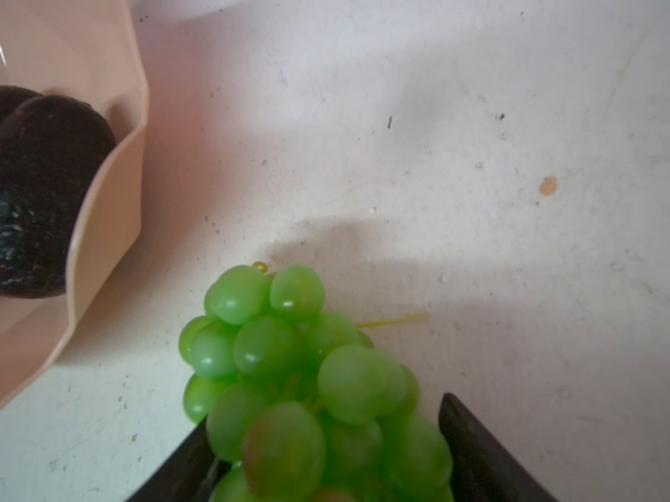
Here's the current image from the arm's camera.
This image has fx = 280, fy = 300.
Camera frame vertical offset sign from the gripper's centerline for the fruit bowl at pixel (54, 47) - Up
the dark avocado at pixel (20, 187) alignment move from the tool axis - 130 mm to the left; 56 mm up
remaining stroke from the jaw tips to the fruit bowl - 147 mm
the fruit bowl left/right of gripper - Left
the dark avocado at pixel (20, 187) distance along gripper axis - 56 mm
